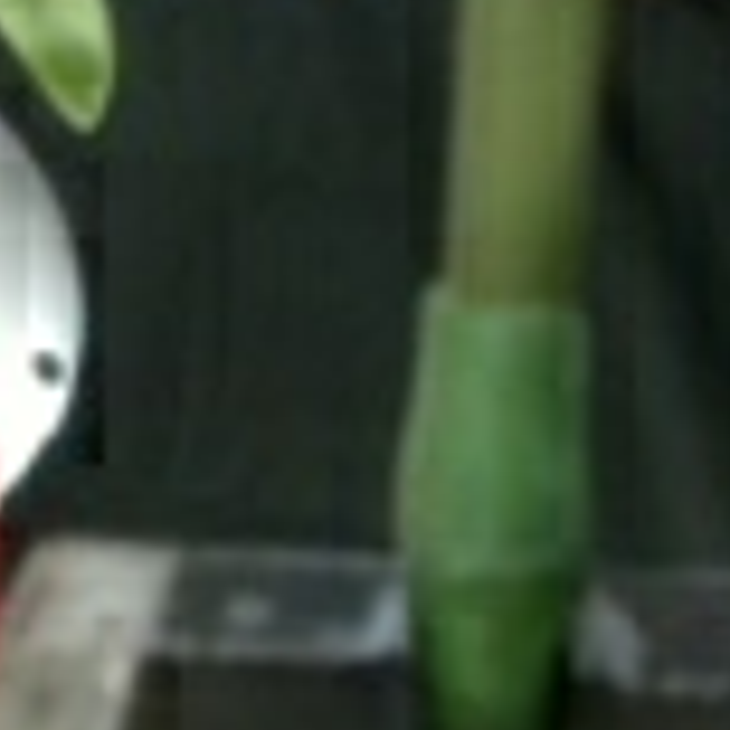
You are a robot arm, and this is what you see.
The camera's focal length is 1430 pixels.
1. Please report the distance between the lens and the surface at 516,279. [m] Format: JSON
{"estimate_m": 0.067}
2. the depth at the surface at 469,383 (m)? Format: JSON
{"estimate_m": 0.067}
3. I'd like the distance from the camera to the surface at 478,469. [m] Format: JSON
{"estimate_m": 0.067}
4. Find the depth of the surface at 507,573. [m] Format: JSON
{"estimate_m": 0.067}
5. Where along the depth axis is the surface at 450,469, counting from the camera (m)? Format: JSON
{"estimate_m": 0.068}
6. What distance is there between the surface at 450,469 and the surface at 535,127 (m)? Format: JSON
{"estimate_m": 0.016}
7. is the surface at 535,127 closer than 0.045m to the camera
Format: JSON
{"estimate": false}
